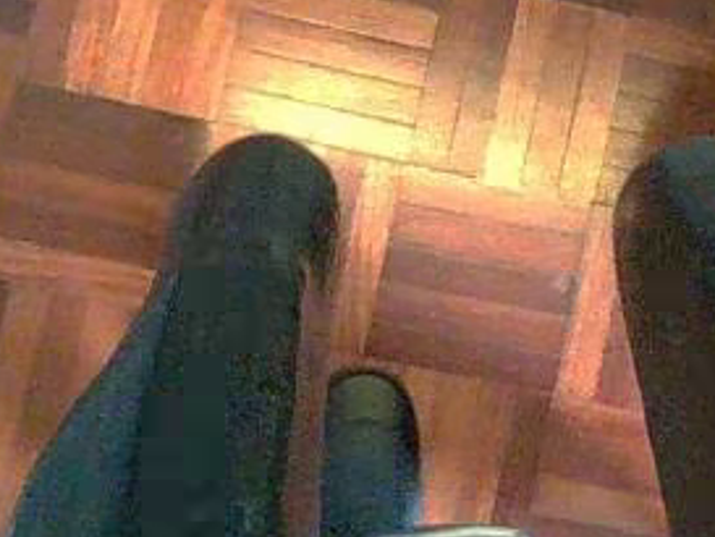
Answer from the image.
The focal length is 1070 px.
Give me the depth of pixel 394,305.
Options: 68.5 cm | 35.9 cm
68.5 cm
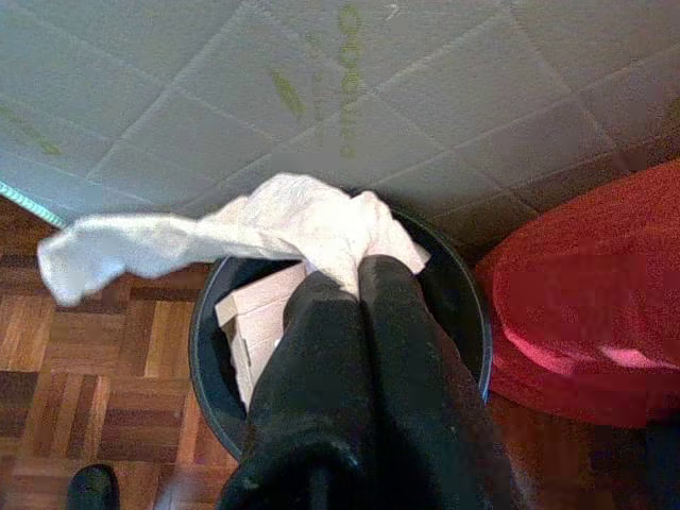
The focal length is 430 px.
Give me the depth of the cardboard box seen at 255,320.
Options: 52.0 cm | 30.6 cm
52.0 cm
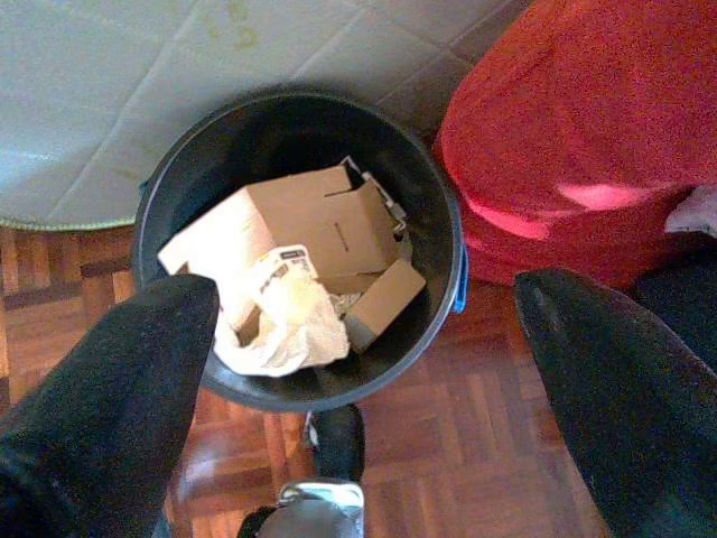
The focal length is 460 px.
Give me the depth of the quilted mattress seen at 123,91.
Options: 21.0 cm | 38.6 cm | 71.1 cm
38.6 cm
